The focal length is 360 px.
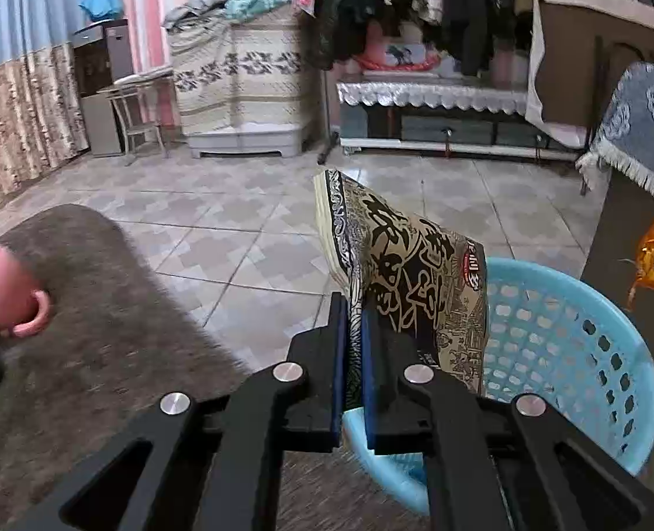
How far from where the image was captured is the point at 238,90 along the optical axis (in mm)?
1727

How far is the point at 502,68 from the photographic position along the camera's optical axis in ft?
5.52

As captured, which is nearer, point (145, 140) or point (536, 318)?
point (536, 318)

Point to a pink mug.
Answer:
(4, 293)

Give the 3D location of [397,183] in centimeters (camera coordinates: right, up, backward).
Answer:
(32.1, 37.3, -160.7)

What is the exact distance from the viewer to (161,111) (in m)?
2.23

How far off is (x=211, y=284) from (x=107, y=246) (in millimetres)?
747

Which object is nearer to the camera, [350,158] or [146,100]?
[350,158]

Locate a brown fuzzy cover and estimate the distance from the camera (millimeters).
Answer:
(118, 351), 248 millimeters

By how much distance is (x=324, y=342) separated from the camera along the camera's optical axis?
0.315 feet

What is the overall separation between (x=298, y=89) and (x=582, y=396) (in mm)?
1850

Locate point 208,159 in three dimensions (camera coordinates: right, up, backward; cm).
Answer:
(-71.4, 61.5, -201.4)

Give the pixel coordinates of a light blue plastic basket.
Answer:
(574, 346)

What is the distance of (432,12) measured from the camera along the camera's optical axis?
1283 mm

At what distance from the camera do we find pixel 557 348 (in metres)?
0.31

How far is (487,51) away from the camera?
137.3cm

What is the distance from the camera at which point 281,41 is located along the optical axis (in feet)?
5.07

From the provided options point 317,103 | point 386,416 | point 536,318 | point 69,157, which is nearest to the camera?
point 386,416

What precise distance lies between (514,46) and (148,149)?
2.51 meters

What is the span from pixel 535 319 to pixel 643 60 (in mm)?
1789
